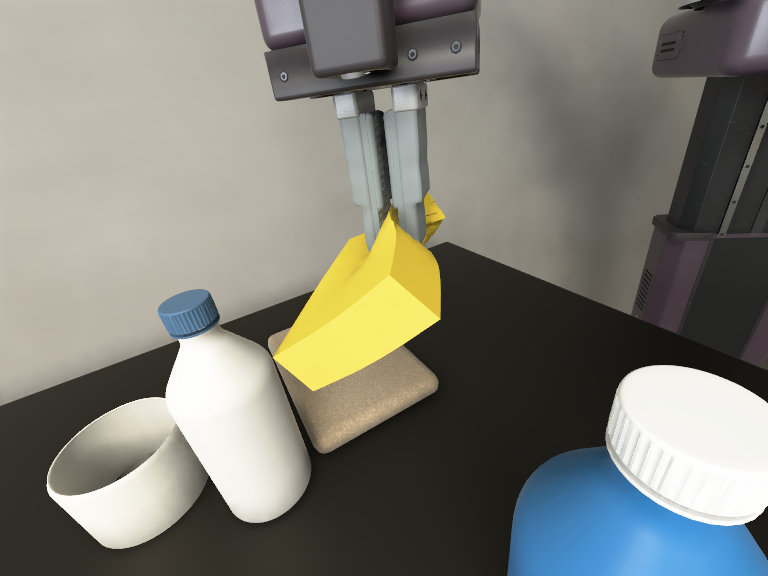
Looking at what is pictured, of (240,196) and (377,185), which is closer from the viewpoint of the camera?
(377,185)

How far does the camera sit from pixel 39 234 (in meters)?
0.46

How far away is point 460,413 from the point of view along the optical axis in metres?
0.36

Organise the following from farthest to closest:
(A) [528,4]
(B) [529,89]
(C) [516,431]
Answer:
(B) [529,89] > (A) [528,4] > (C) [516,431]

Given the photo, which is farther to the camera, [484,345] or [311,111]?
[311,111]

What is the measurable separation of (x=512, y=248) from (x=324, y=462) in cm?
80.7

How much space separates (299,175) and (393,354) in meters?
0.37

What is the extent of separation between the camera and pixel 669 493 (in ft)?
0.27

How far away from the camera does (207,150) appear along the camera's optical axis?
51.7 cm

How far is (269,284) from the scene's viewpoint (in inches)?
25.33

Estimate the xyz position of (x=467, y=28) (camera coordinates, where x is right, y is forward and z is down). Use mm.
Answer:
(33, 133, -101)

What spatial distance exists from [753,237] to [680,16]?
41.1cm

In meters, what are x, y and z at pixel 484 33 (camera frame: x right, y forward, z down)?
(0.199, 0.674, -0.504)

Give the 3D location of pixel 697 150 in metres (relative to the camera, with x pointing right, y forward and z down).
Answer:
(0.550, 0.597, -0.241)

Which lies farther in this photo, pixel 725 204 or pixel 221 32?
pixel 725 204

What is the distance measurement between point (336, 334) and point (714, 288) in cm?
85.2

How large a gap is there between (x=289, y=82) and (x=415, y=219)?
90 mm

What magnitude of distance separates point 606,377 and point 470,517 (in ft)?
0.72

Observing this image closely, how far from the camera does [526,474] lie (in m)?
0.29

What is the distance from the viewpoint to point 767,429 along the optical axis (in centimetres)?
7.8

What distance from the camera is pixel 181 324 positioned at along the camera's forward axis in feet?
0.70

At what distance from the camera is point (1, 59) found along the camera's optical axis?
1.272 feet

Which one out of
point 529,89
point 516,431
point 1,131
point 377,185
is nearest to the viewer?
point 377,185
